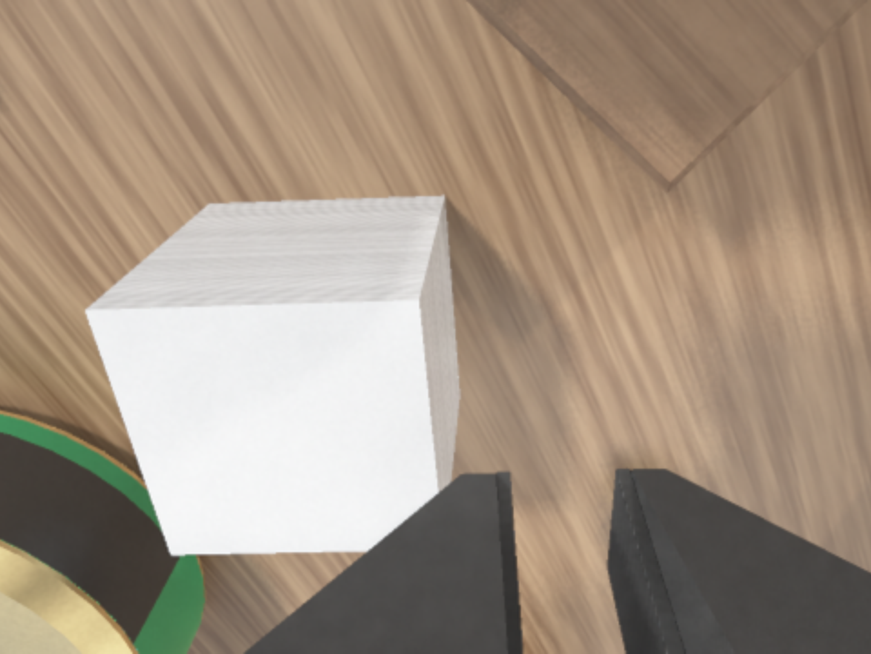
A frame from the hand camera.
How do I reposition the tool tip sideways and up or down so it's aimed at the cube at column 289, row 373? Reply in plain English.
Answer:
34 millimetres left and 20 millimetres up in the gripper's frame.
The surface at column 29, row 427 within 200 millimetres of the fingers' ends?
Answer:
yes
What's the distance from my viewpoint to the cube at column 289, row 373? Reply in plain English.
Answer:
It's 87 millimetres away.
